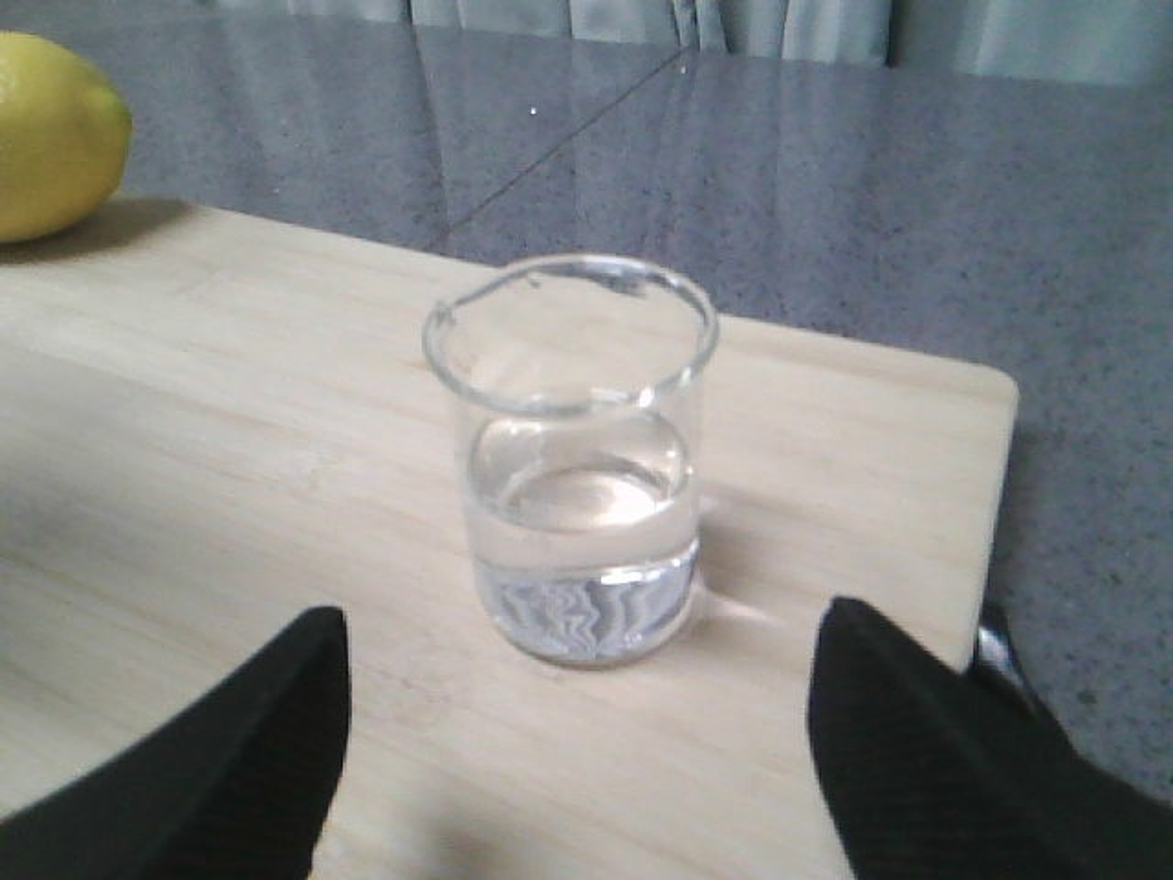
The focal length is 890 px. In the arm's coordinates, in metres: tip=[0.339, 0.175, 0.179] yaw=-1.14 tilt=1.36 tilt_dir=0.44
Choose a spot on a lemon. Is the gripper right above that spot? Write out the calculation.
Lemon: pixel (63, 114)
Going straight down, the gripper lands at: (612, 829)
Offset right in the image ~ -0.164 m
Offset up in the image ~ 0.220 m
Image right, in the arm's axes = (cos(yaw), sin(yaw)) = (cos(-1.14), sin(-1.14)) = (0.418, -0.909)
Image up, in the arm's axes = (-sin(yaw), cos(yaw)) = (0.909, 0.418)
Move = offset right * image right + offset up * image up = -0.164 * (0.418, -0.909) + 0.220 * (0.909, 0.418) = (0.131, 0.241) m
New position = tip + move = (0.339, 0.175) + (0.131, 0.241) = (0.470, 0.416) m
Distance to move = sqrt(0.131**2 + 0.241**2) = 0.274 m
Lined up (within 0.02 m)? 0.274 >= 0.02, so no
